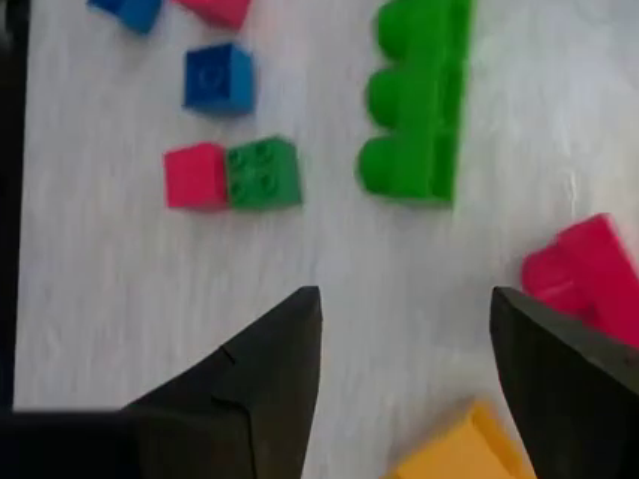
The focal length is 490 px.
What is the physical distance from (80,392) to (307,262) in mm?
178

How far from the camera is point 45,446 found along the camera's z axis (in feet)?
0.120

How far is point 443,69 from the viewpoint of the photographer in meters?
0.196

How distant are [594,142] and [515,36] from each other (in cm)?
6.1

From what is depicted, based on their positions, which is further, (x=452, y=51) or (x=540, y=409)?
(x=452, y=51)

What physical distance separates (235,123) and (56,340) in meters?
0.187

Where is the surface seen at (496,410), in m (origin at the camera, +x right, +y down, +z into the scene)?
(0.078, 0.075, 0.209)

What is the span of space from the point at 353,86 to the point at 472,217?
9.1cm

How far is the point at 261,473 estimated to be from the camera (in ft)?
0.214

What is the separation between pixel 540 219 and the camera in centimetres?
20.5

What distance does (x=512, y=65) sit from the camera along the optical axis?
21.3 cm

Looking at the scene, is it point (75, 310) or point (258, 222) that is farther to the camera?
point (75, 310)

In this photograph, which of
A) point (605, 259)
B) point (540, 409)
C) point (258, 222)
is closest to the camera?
point (540, 409)

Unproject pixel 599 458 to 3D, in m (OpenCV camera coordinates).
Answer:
(0.039, 0.030, 0.064)

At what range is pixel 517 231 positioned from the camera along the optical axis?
0.686 ft

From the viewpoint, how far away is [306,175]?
25.5cm

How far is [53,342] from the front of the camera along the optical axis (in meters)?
0.328
